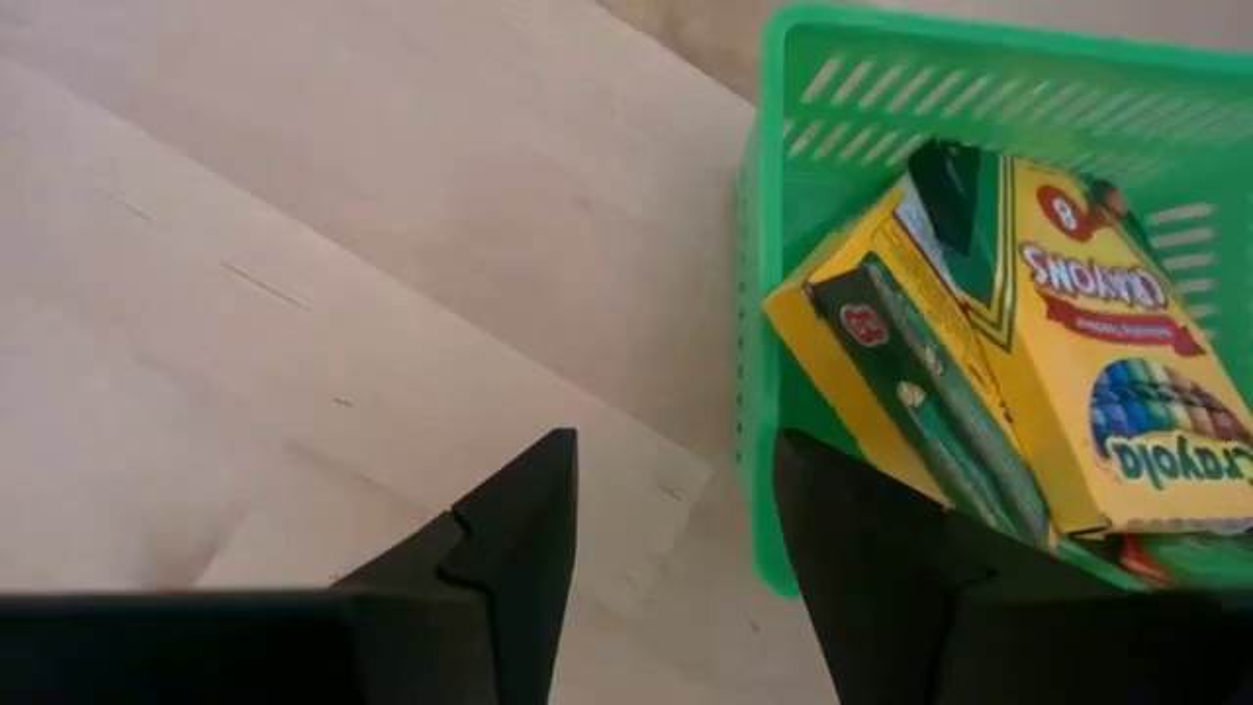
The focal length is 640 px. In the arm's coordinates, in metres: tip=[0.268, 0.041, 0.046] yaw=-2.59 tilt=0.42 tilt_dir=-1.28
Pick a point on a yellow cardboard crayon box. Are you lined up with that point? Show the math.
Yellow cardboard crayon box: pixel (1128, 412)
Going straight down, the gripper lands at: (636, 429)
Error right in the image ~ 0.102 m
Error up in the image ~ 0.007 m
Image right, in the arm's axes = (cos(yaw), sin(yaw)) = (cos(-2.59), sin(-2.59)) = (-0.852, -0.524)
Image up, in the arm's axes = (-sin(yaw), cos(yaw)) = (0.524, -0.852)
Move = error right * image right + error up * image up = 0.102 * (-0.852, -0.524) + 0.007 * (0.524, -0.852) = (-0.083, -0.059) m
Target = tip + move = (0.268, 0.041) + (-0.083, -0.059) = (0.185, -0.018) m
Length of the move = sqrt((-0.083)**2 + (-0.059)**2) = 0.102 m
Lined up (within 0.02 m)? 0.102 >= 0.02, so no
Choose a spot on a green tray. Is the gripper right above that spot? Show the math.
Green tray: pixel (1128, 110)
Going straight down, the gripper lands at: (636, 429)
Error right in the image ~ 0.109 m
Error up in the image ~ 0.076 m
Image right, in the arm's axes = (cos(yaw), sin(yaw)) = (cos(-2.59), sin(-2.59)) = (-0.852, -0.524)
Image up, in the arm's axes = (-sin(yaw), cos(yaw)) = (0.524, -0.852)
Move = error right * image right + error up * image up = 0.109 * (-0.852, -0.524) + 0.076 * (0.524, -0.852) = (-0.053, -0.122) m
Target = tip + move = (0.268, 0.041) + (-0.053, -0.122) = (0.215, -0.081) m
Length of the move = sqrt((-0.053)**2 + (-0.122)**2) = 0.133 m
Lined up (within 0.02 m)? 0.133 >= 0.02, so no
